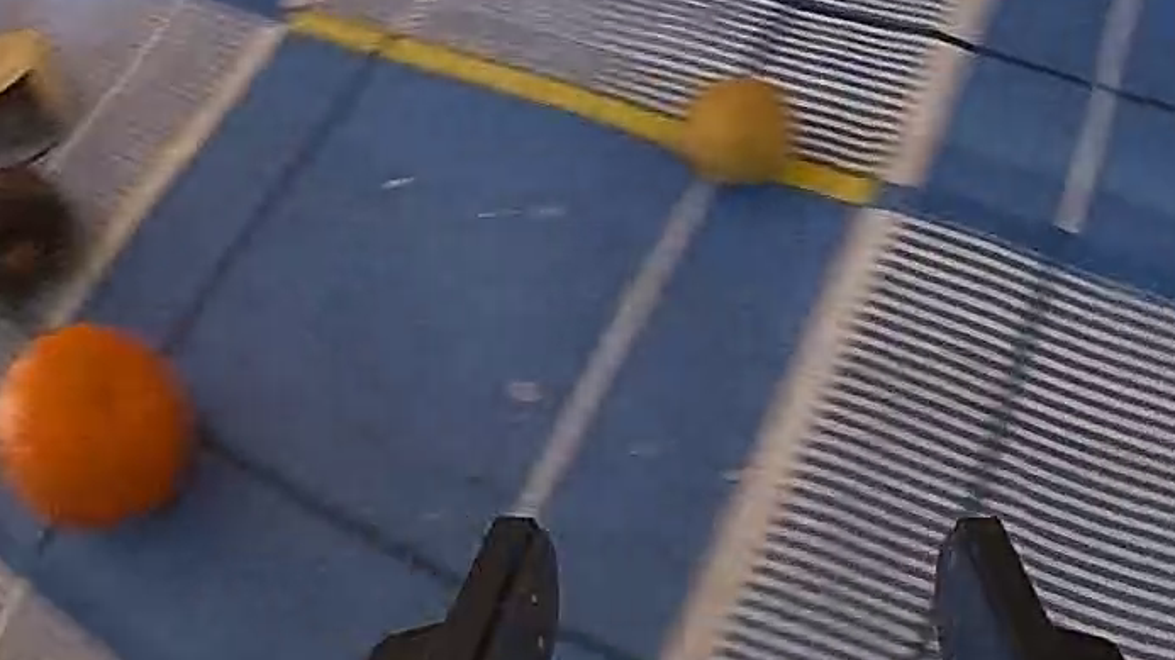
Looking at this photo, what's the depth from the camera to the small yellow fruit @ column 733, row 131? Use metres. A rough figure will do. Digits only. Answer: 0.21
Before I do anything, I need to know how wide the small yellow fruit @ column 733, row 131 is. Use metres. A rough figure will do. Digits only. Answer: 0.02
